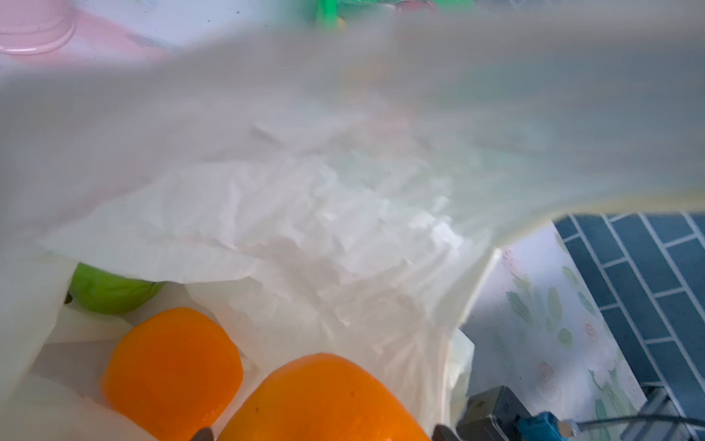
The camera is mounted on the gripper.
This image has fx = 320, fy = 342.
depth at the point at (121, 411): 157 mm
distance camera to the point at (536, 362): 410 mm
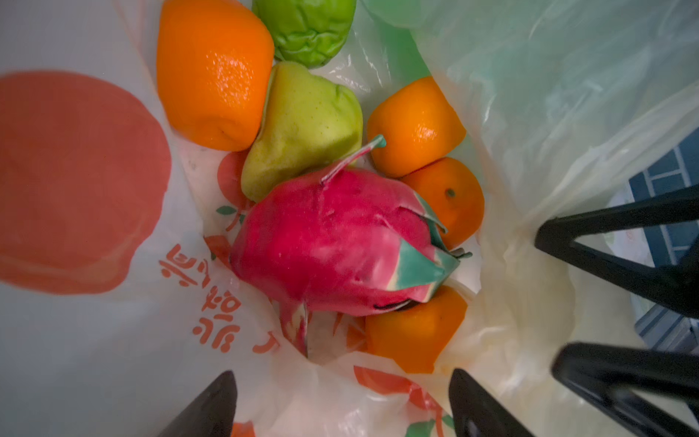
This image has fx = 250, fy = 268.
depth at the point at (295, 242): 114 mm
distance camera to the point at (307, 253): 114 mm
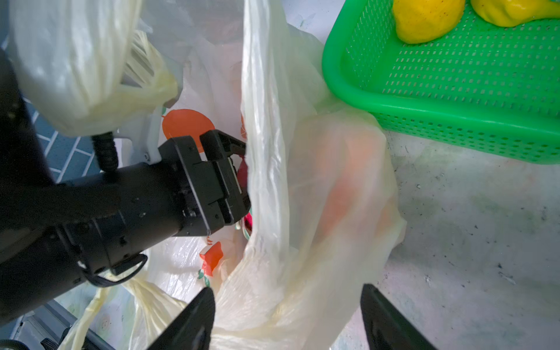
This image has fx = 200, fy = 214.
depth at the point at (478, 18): 241 mm
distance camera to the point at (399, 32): 250 mm
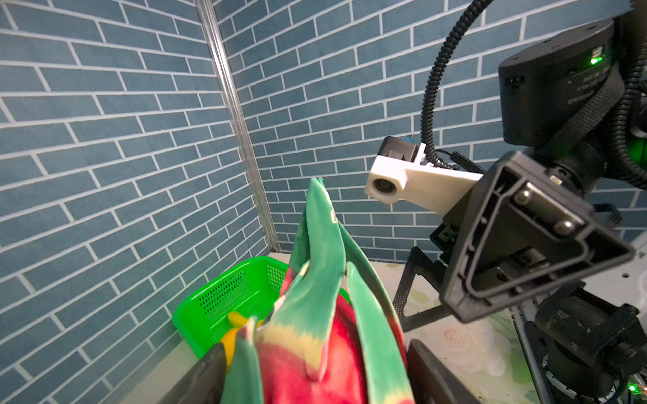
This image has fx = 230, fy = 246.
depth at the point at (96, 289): 458 mm
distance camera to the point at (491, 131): 507 mm
